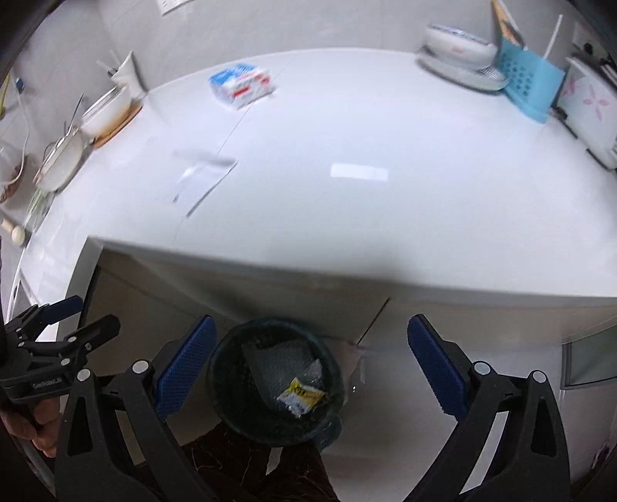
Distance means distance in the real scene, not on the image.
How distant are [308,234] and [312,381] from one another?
1.521 feet

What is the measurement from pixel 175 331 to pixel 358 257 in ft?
1.696

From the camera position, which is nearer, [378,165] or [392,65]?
[378,165]

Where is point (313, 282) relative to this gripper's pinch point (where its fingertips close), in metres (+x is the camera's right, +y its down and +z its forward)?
(-0.002, -0.014, 0.048)

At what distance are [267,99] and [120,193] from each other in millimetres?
258

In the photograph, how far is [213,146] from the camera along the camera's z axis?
25.4cm

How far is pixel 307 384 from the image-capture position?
1.688 feet

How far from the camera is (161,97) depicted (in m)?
0.430

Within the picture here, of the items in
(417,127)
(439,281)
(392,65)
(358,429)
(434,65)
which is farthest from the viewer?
(358,429)

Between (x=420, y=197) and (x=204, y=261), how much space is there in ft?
0.633

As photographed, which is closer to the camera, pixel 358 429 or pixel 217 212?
pixel 217 212

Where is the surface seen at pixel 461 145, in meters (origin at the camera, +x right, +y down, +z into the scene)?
(0.165, -0.120, 0.212)

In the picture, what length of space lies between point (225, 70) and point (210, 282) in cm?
36.2

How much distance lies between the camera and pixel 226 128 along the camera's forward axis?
0.271m

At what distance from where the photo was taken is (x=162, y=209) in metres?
0.218

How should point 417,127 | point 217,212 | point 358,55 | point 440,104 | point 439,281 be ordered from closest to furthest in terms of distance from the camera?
point 439,281 → point 217,212 → point 417,127 → point 440,104 → point 358,55

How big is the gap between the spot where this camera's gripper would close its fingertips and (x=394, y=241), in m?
0.083

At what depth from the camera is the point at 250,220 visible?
19.3 centimetres

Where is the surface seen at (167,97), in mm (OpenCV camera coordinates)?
(-361, -380, 413)

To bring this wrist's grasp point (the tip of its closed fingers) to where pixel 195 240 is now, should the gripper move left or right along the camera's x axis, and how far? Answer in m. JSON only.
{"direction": "left", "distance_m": 0.106}

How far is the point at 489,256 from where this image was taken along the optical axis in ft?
0.502

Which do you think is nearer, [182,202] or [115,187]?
[182,202]

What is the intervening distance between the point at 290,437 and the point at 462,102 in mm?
667

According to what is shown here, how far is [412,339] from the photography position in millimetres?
101

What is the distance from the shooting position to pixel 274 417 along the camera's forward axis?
18.93 inches

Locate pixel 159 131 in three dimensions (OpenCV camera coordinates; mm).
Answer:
(-274, -212, 316)

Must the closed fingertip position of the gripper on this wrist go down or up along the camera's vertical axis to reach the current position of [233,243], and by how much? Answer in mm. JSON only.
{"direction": "up", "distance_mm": 44}
